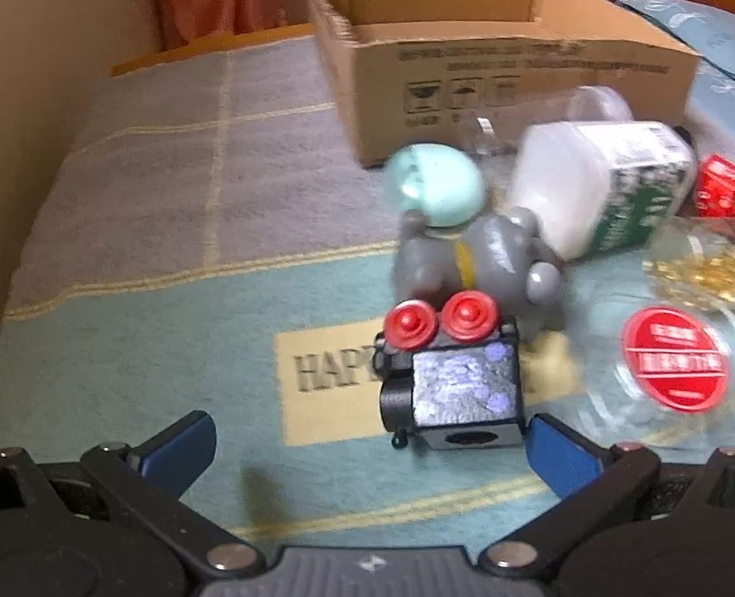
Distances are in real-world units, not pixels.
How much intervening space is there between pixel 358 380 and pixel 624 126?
0.520 ft

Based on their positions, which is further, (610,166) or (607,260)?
(607,260)

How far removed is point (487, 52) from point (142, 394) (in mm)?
221

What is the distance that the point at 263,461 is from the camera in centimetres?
15.2

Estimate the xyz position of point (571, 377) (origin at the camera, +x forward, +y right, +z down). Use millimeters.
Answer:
(167, 77, 30)

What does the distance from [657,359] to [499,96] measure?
0.536ft

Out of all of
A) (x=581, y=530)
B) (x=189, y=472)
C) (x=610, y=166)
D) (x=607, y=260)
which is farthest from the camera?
(x=607, y=260)

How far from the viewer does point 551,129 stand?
0.582 feet

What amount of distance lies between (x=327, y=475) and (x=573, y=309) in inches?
4.74

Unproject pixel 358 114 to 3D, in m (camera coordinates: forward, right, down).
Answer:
(0.226, -0.005, -0.091)

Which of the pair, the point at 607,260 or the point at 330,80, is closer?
the point at 607,260

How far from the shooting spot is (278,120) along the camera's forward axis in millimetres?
293

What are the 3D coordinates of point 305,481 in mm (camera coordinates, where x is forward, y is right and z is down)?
(147, -20, 60)

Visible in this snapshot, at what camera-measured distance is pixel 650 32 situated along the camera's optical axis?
0.867 ft

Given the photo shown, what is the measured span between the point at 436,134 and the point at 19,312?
0.237 m

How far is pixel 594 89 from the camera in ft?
0.707

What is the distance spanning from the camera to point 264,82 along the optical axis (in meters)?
0.334

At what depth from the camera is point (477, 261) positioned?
6.63 inches

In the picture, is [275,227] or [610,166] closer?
[610,166]

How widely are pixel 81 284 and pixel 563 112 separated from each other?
10.80 inches

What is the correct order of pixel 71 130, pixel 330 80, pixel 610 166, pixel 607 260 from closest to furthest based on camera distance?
pixel 610 166 < pixel 607 260 < pixel 330 80 < pixel 71 130

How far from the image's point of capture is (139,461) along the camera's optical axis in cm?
9.2

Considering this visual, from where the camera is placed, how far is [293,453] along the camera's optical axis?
0.154 m
